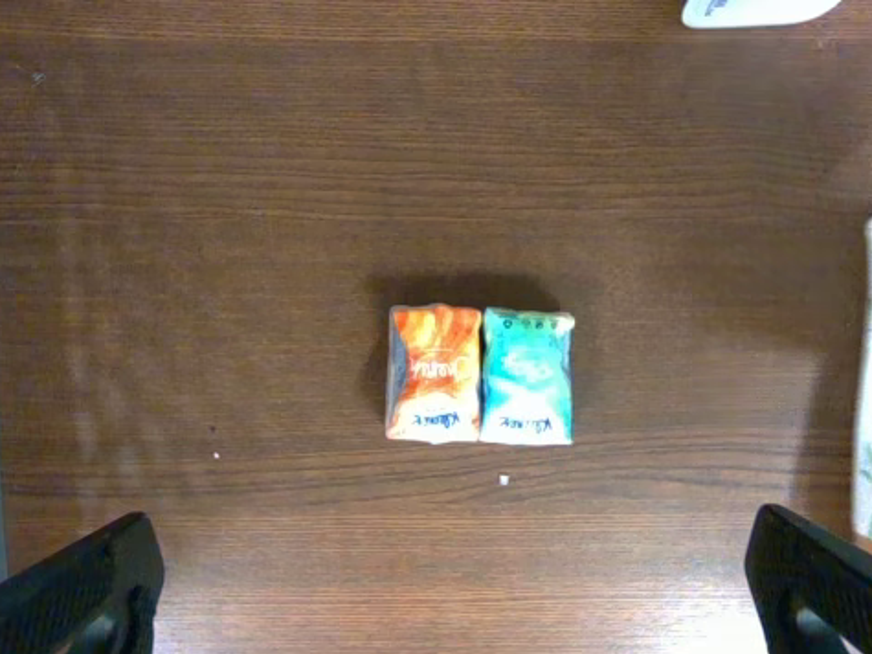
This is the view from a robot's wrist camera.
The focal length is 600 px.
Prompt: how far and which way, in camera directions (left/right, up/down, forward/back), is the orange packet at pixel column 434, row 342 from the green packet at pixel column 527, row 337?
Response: 5.1 centimeters to the left, 0.3 centimeters down, 0.2 centimeters forward

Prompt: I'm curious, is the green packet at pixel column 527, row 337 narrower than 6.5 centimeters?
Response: Yep

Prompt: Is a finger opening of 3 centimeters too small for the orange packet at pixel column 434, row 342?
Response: Yep

